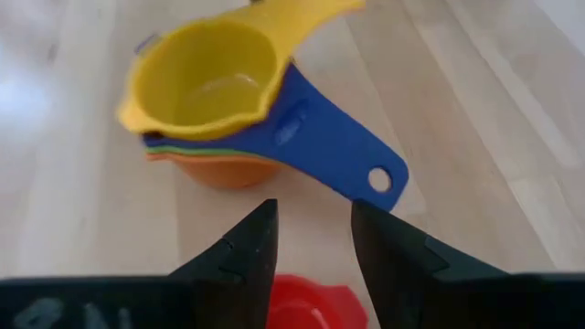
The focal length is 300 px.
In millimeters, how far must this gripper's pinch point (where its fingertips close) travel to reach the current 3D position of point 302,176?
70

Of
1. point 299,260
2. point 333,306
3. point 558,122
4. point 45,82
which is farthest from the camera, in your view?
point 45,82

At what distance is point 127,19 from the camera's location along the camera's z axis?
0.254m

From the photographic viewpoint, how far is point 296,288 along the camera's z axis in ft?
0.414

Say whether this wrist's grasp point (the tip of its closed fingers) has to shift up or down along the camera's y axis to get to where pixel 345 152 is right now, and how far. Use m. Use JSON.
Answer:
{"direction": "up", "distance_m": 0.024}

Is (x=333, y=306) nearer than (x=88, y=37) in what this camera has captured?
Yes

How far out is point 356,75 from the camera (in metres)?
0.208

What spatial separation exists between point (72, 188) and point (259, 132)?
14.2cm

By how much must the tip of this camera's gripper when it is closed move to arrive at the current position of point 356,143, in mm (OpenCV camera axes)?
(17, -27, 19)

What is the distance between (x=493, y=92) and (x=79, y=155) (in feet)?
0.913

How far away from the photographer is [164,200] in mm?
178

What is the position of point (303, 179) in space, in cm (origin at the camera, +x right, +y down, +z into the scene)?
(0.7, 0.9, 17.7)

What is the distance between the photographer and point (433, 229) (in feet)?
0.520

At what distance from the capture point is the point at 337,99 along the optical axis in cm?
20.0

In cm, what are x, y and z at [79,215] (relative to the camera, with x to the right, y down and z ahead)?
(-12.9, 3.1, 17.8)

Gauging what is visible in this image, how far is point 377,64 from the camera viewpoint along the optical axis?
211 mm

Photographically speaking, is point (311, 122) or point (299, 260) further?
point (299, 260)

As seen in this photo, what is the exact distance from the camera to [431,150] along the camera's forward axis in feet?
0.586

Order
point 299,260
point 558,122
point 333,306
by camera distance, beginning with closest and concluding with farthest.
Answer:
point 333,306 → point 299,260 → point 558,122

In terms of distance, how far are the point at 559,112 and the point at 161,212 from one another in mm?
252

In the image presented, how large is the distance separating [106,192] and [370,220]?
0.170m

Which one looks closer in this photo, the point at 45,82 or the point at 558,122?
the point at 558,122

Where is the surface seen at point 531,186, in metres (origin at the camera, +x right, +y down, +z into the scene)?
(0.134, 0.013, 0.164)

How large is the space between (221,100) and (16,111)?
0.579ft

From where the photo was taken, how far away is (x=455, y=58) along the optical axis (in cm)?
20.7

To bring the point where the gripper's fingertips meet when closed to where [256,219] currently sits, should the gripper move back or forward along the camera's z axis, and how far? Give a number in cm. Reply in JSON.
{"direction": "back", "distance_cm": 2.5}

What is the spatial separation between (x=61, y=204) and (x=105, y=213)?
3.2cm
